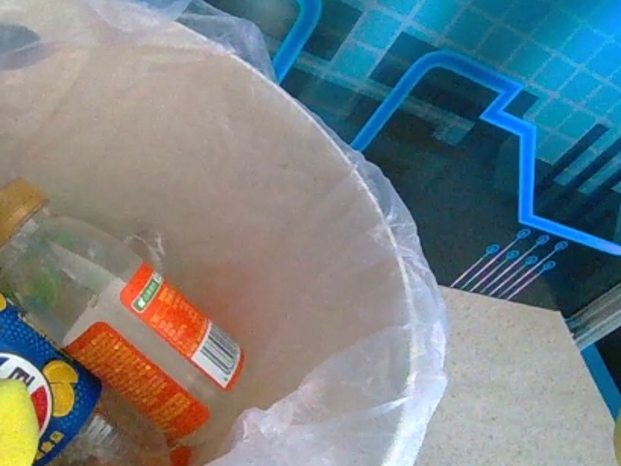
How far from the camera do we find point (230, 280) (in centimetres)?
36.7

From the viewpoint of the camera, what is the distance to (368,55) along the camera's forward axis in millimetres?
501

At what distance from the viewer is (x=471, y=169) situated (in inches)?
25.00

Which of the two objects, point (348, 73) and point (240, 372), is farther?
point (348, 73)

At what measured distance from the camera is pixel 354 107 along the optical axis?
543 millimetres

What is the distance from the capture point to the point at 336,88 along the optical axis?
1.715 ft

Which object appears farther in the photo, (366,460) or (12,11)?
(12,11)

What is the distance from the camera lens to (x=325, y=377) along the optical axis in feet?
0.757

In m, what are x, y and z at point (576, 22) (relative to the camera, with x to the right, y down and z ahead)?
(0.235, -0.186, 0.506)

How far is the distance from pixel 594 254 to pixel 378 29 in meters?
0.507

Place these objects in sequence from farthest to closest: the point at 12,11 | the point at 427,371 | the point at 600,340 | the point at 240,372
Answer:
the point at 600,340, the point at 240,372, the point at 12,11, the point at 427,371

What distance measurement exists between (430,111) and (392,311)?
13.89 inches

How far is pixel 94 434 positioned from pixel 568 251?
2.213 ft

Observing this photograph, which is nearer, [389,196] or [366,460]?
[366,460]

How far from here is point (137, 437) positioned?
1.042 ft

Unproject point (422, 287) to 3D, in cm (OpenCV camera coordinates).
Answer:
(4.9, 2.4, 25.9)

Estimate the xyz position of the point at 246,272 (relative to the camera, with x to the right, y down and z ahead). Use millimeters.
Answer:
(-38, 23, 356)

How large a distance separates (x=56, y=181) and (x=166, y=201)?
0.211 feet

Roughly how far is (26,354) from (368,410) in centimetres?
16.6

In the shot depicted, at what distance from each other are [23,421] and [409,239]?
20.7cm

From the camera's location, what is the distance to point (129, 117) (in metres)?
0.325

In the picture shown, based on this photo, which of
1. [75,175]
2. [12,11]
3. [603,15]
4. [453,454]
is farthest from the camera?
[453,454]

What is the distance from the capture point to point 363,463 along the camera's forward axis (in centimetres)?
19.3
